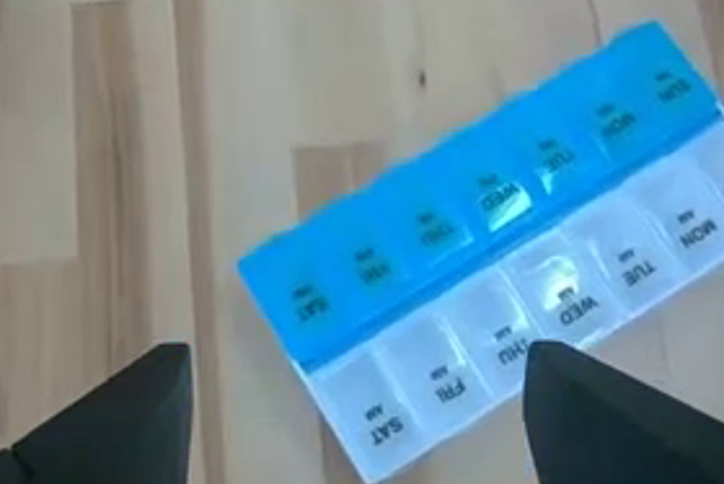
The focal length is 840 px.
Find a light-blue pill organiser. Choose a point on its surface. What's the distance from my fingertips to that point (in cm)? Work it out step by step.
Where the fingertips would meet: at (360, 373), depth ~ 10.9 cm
Light-blue pill organiser: at (523, 278), depth ~ 29.6 cm
Ahead = object depth - fingertip depth = 29.6 - 10.9 = 18.7 cm
Right of the fingertips ~ 7.6 cm
Down from the fingertips ~ -0.2 cm
Total distance = sqrt(ahead**2 + right**2 + down**2) = sqrt(18.7**2 + 7.6**2 + (-0.2)**2) = 20.2 cm
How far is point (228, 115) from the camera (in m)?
0.347
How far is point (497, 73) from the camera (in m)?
0.350
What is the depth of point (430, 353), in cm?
28.9
